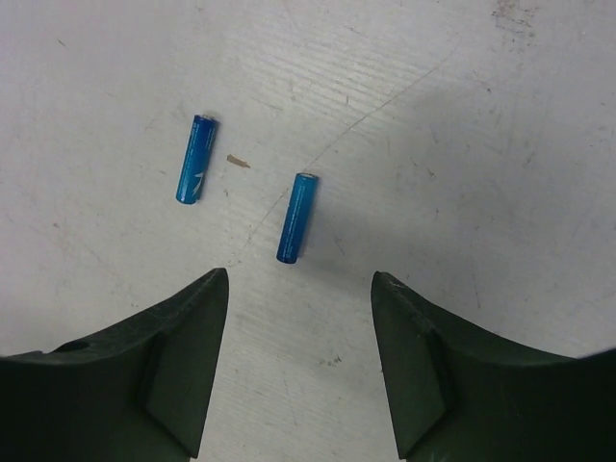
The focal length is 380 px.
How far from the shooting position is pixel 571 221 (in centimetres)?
15.7

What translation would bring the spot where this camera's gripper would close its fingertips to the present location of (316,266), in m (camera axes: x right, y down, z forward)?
(0.008, -0.001, 0.040)

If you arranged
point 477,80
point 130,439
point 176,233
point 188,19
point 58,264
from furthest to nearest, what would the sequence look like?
point 58,264 > point 176,233 > point 188,19 > point 477,80 > point 130,439

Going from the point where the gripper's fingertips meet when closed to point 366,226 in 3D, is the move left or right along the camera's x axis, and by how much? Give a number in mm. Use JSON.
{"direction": "right", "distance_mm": 31}

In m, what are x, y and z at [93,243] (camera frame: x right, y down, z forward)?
(-0.124, 0.008, 0.219)

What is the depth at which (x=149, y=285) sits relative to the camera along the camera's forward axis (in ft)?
0.711

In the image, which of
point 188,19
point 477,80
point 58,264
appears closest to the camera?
point 477,80

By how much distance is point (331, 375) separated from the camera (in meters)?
0.203

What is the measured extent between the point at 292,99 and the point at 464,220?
0.094 meters

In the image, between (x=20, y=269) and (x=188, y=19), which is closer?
(x=188, y=19)

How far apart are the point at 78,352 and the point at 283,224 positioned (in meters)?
0.128

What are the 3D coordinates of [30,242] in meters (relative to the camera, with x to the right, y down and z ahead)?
(-0.170, 0.008, 0.231)

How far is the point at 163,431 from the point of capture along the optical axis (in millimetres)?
80

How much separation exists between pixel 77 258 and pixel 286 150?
0.146 m

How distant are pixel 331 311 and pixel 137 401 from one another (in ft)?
0.437

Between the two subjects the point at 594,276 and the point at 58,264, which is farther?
the point at 58,264

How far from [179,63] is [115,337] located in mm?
145

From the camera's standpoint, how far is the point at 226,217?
194mm

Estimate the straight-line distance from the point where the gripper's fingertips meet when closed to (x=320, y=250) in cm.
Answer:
3.9

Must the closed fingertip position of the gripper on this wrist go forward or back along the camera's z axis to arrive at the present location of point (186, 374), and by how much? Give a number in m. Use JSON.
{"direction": "back", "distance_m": 0.054}

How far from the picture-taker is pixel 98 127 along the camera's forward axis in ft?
0.654

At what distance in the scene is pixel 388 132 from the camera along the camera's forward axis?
6.51 inches

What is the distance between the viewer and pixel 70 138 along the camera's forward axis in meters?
0.205

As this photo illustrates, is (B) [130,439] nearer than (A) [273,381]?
Yes

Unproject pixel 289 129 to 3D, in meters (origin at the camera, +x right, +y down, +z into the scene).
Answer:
(-0.008, -0.046, 0.176)

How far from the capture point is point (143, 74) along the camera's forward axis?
0.186 meters

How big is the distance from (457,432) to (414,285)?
0.374 feet
